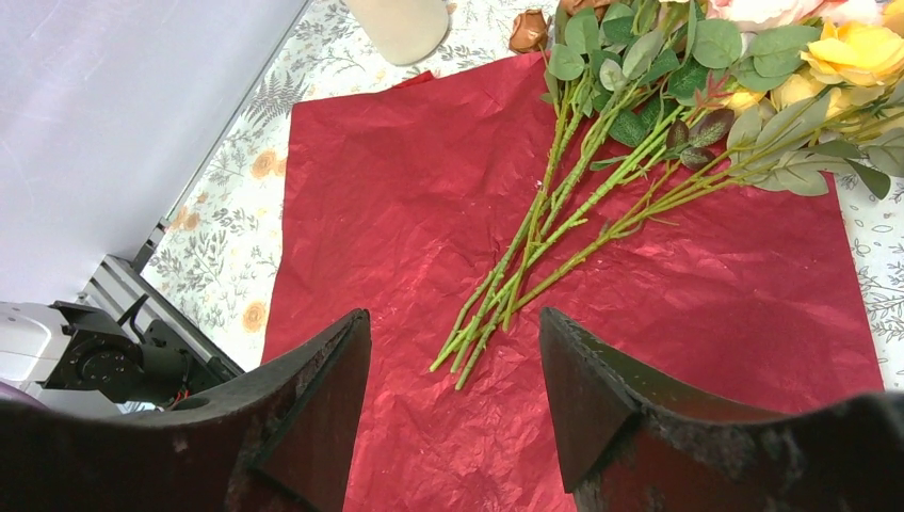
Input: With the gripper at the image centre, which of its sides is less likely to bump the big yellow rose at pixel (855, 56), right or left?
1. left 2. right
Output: 1
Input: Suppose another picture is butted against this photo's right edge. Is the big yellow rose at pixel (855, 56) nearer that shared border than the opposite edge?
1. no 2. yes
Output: 2
